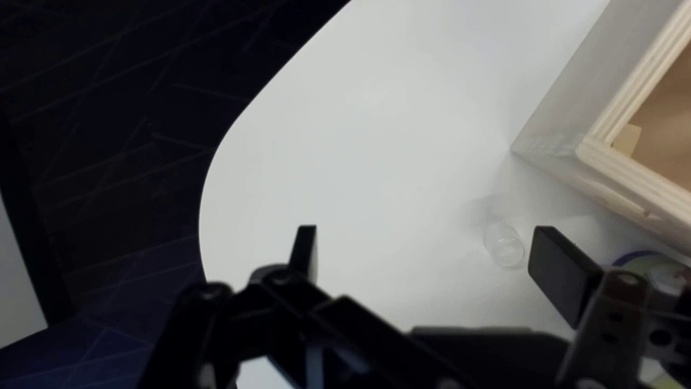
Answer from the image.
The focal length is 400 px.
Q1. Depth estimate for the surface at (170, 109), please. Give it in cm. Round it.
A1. 115

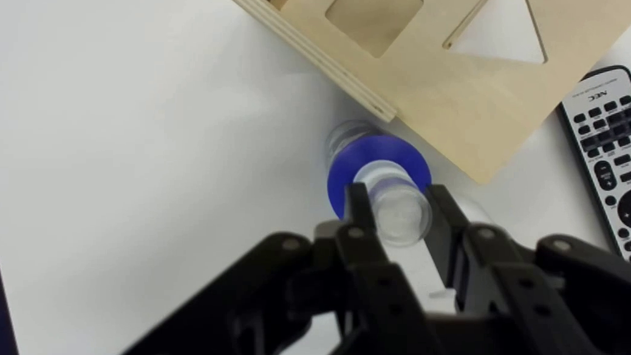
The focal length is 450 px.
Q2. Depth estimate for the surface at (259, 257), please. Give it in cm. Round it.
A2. 11

